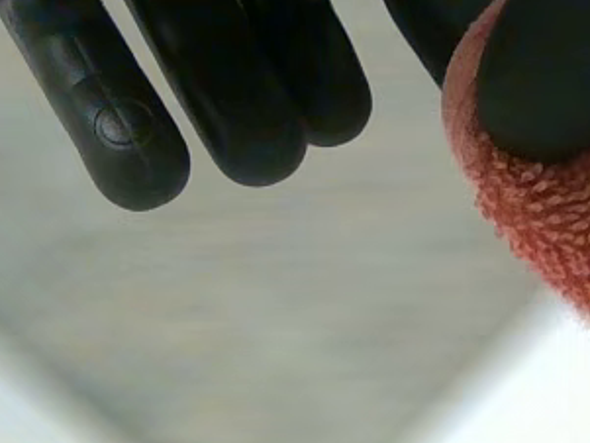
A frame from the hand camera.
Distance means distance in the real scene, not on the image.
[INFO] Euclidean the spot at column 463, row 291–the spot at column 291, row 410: 16 centimetres
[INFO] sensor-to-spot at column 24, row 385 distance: 57 centimetres
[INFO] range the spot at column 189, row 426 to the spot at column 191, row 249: 14 centimetres
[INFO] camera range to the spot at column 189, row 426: 60 centimetres
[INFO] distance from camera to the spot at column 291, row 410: 59 centimetres
